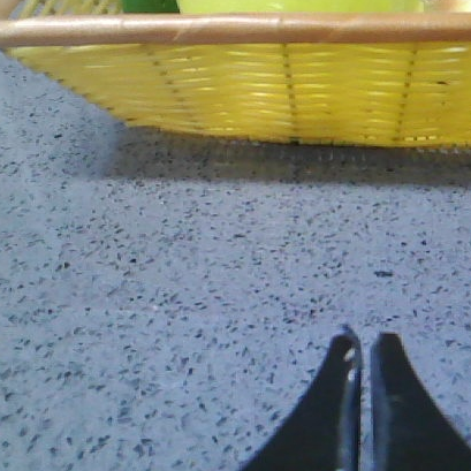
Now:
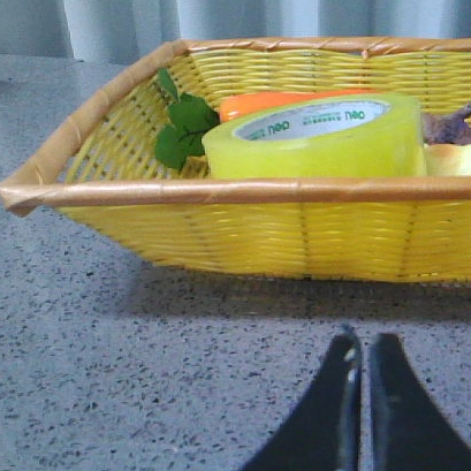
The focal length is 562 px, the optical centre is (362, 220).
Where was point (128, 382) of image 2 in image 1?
[103, 243]
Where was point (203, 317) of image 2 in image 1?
[182, 180]
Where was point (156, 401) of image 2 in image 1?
[133, 261]
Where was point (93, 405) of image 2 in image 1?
[66, 265]
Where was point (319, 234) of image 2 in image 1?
[306, 87]
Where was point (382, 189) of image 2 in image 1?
[377, 27]
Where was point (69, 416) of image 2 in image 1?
[40, 275]
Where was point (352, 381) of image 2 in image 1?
on the gripper
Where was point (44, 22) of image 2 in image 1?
out of view
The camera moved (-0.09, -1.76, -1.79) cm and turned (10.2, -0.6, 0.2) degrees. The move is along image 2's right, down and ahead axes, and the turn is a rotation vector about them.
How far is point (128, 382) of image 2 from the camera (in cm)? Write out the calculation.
In image 1: (103, 243)
Lens distortion: small
With the camera's turn undone = (103, 243) rotated by (-10.2, 0.6, -0.2) degrees = (104, 346)
Shift in y = 346 - 382 = -36 px
Pixels from centre = 346 - 220 = 126 px
Depth = (focal length × move down - pixels from centre × move ahead) / shift = (562 × (-1.76) - 126 × (-1.79)) / (-36) = (-989.12 - (-225.54)) / (-36) = -763.58 / (-36) = 21.2 cm
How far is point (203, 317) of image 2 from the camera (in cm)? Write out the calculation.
In image 1: (182, 180)
Lens distortion: small
With the camera's turn undone = (182, 180) rotated by (-10.2, 0.6, -0.2) degrees = (188, 281)
Shift in y = 281 - 317 = -36 px
Pixels from centre = 281 - 220 = 61 px
Depth = (focal length × move down - pixels from centre × move ahead) / shift = (562 × (-1.76) - 61 × (-1.79)) / (-36) = (-989.12 - (-109.19)) / (-36) = -879.93 / (-36) = 24.4 cm
